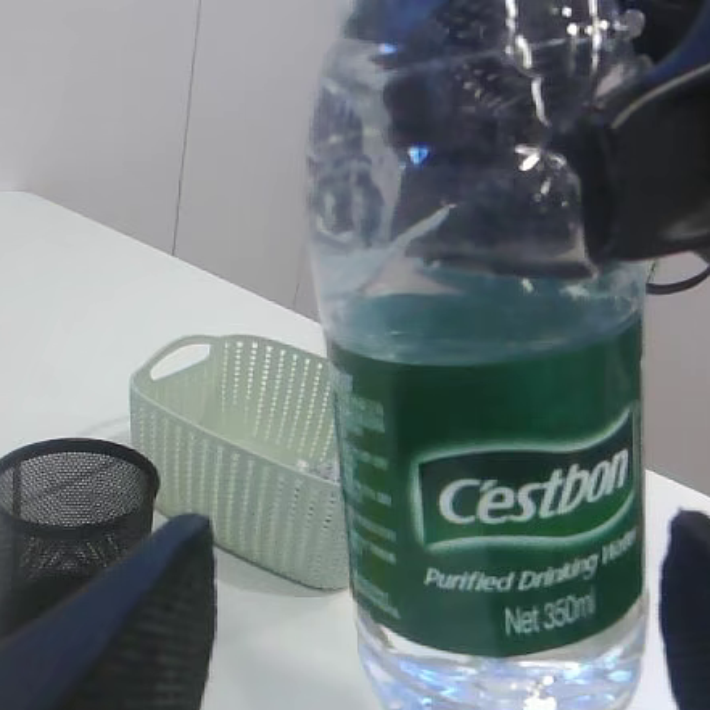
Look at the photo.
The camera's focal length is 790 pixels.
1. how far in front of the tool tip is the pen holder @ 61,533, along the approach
22.0 cm.
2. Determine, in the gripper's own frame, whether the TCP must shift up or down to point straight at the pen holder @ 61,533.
Down.
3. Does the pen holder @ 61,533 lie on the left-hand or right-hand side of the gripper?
Left.
